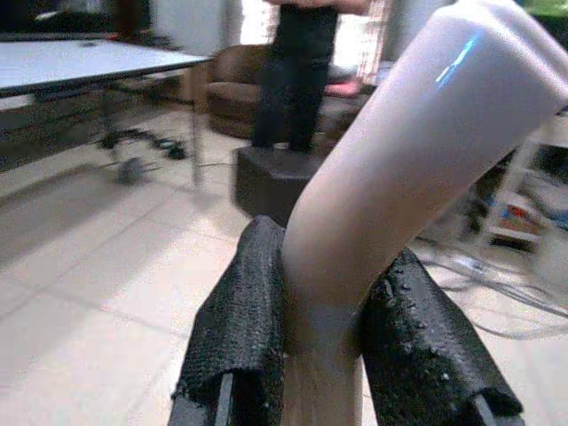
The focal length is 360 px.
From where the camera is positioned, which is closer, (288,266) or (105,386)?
(288,266)

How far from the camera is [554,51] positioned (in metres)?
0.064

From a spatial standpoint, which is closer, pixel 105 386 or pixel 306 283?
pixel 306 283

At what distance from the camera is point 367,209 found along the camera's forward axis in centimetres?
6.2

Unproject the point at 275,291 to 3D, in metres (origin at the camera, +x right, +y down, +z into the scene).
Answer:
(-0.002, 0.015, 0.067)

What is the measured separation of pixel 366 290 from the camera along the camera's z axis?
69 millimetres

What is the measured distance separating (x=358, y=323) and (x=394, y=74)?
0.159ft

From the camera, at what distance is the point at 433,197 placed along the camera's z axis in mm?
61

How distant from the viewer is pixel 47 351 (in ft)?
3.142

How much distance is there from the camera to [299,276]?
0.073 metres

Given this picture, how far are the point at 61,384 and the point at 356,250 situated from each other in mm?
1090

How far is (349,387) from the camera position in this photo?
84mm

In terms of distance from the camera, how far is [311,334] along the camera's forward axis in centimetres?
7.6

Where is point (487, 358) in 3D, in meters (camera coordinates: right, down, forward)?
(0.034, 0.024, 0.059)

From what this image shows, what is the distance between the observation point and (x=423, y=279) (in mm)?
69

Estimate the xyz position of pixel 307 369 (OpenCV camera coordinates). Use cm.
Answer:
(0.5, 3.5, 8.0)

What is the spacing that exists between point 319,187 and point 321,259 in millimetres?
14

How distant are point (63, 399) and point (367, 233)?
1072mm

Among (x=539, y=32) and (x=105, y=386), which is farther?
(x=105, y=386)
